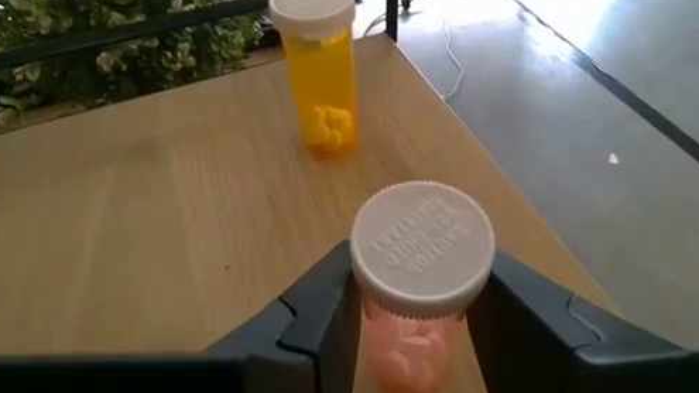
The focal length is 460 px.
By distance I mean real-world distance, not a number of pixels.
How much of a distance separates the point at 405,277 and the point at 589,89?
1.898m

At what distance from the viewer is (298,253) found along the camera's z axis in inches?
6.00

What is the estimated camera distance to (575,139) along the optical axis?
153.9cm

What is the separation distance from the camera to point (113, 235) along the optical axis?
16.3 cm

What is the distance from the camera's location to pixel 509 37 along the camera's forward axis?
1.916 metres

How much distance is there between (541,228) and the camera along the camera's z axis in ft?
0.499

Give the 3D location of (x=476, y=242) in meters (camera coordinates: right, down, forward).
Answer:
(0.023, 0.008, 0.081)

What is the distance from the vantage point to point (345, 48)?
5.87 inches

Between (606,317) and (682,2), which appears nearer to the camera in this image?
(606,317)

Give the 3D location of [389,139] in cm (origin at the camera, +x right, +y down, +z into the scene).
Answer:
(1.6, -2.3, 18.4)

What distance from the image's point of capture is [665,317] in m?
1.138

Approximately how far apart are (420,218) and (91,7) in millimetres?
240

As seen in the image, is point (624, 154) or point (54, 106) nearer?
point (54, 106)

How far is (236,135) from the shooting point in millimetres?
192

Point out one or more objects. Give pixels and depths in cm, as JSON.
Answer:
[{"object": "pink bottle", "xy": [417, 276], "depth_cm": 7.7}, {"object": "orange bottle", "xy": [314, 65], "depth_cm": 15.1}]

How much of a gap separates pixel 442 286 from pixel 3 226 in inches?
6.53

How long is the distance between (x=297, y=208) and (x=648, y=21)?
2.380 meters

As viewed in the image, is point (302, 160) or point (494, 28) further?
point (494, 28)
